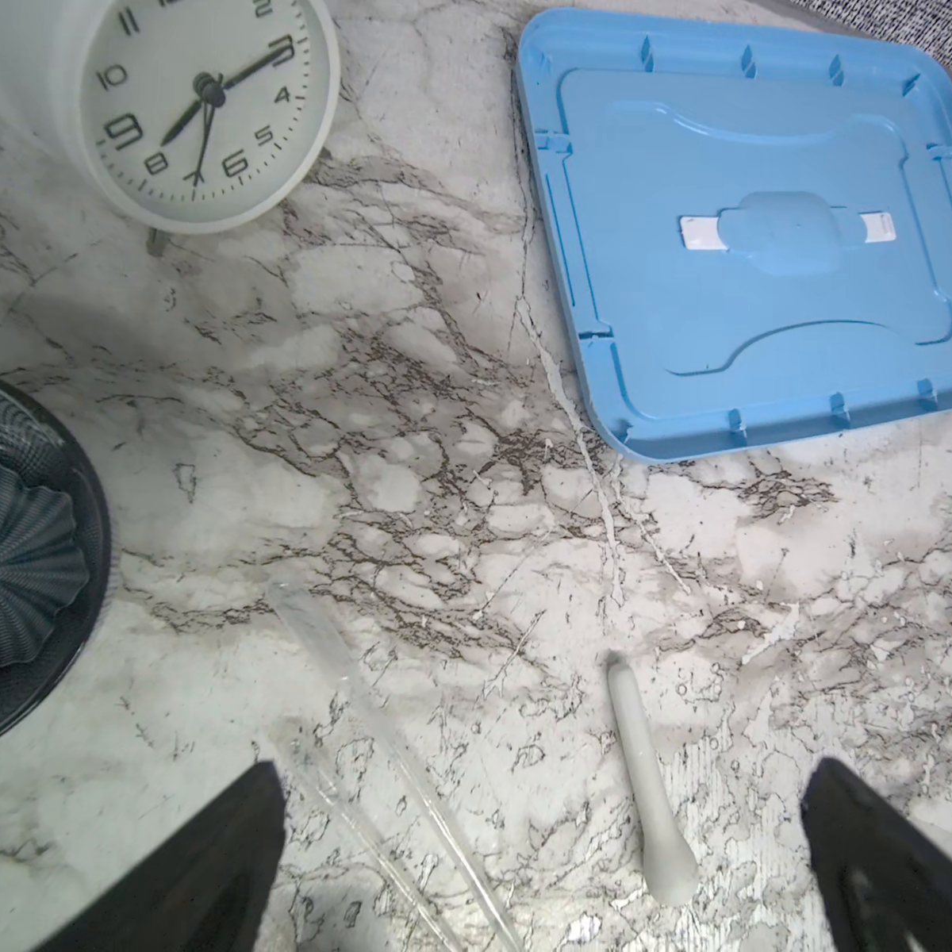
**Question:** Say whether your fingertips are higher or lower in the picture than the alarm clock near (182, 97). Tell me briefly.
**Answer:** In the picture, the fingertips appear lower than the alarm clock near (182, 97).

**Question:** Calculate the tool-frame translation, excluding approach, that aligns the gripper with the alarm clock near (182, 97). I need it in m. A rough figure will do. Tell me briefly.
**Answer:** Go 0.12m left and 0.12m up.

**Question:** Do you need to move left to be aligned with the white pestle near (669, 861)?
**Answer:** no

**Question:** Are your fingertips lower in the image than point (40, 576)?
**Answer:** Yes.

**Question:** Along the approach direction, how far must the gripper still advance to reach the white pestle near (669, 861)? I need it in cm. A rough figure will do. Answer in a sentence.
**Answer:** Counting only the direction the gripper points, the white pestle near (669, 861) is ahead of the jaw tips by 8cm.

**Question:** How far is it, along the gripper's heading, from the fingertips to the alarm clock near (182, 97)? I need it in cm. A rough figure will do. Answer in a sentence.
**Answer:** Measured along the approach axis, the fingertips are short of the alarm clock near (182, 97) by 16cm.

